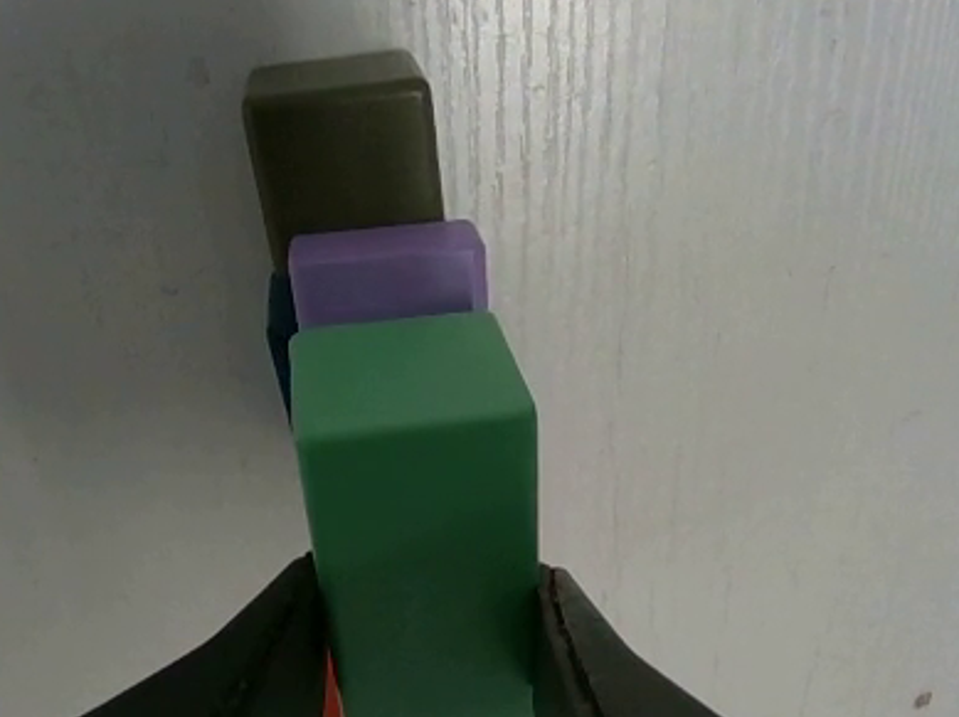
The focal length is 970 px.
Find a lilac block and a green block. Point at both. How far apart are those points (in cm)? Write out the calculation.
Lilac block: pixel (417, 269), depth ≈ 14.8 cm
Green block: pixel (412, 410), depth ≈ 12.2 cm
Gap across the image ≈ 2.3 cm
Depth gap = 14.8 - 12.2 = 2.6 cm
Total distance = √(gap across the image² + depth gap²) = √(2.3² + 2.6²) = 3.5 cm
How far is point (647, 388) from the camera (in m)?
0.215
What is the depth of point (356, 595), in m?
0.133
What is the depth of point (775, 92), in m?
0.184
